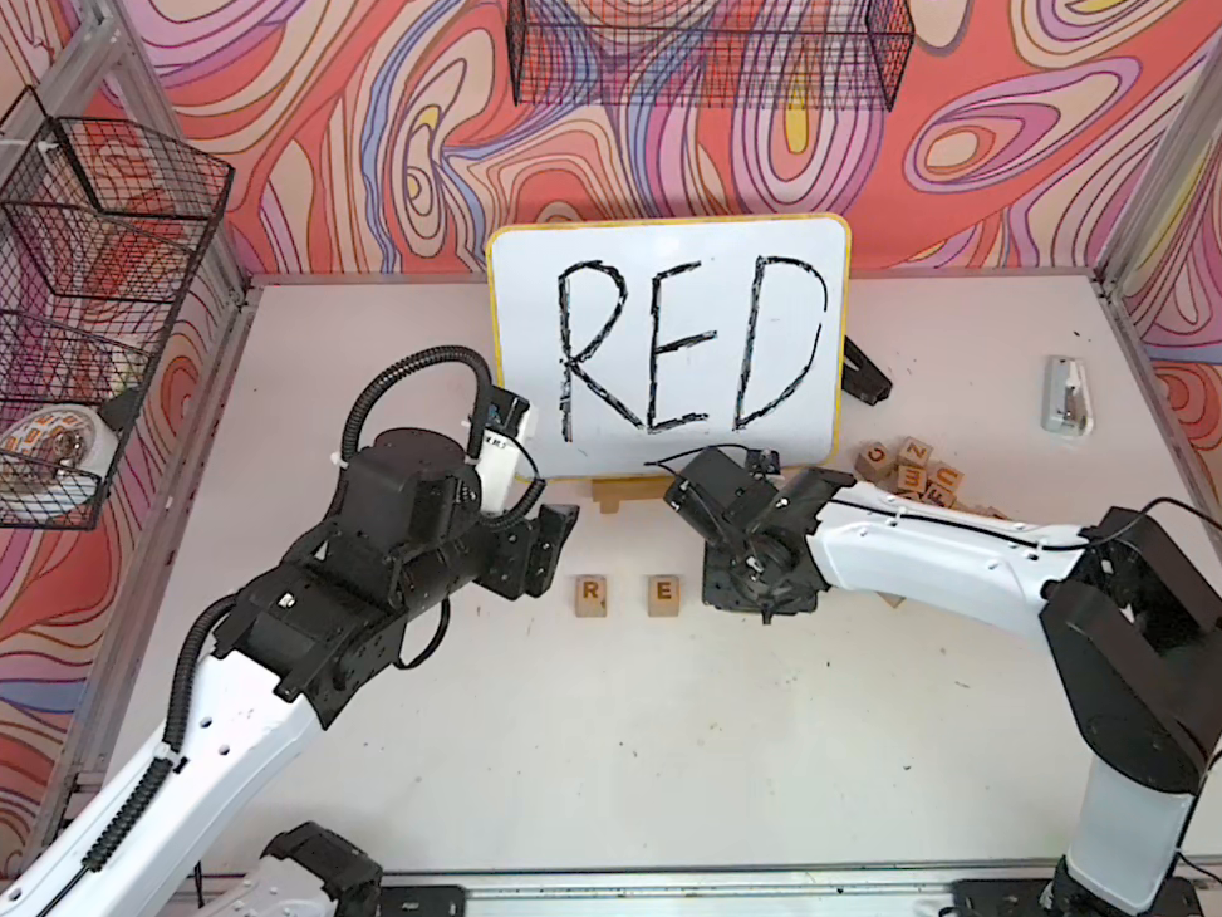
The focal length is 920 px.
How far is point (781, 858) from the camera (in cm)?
78.9
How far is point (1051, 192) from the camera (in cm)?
117.5
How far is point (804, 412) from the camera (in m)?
0.944
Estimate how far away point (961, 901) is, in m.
0.759
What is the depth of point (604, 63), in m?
1.022
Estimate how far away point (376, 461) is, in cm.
54.2
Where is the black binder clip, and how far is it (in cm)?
(864, 377), 109.6 cm
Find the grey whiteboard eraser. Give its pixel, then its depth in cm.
(1068, 386), 108.6 cm
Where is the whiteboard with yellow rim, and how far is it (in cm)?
(624, 347), 91.2 cm
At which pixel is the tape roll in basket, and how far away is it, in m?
(52, 434), 0.743 m
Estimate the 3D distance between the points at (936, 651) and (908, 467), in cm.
19.6
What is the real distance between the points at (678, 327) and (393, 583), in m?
0.437
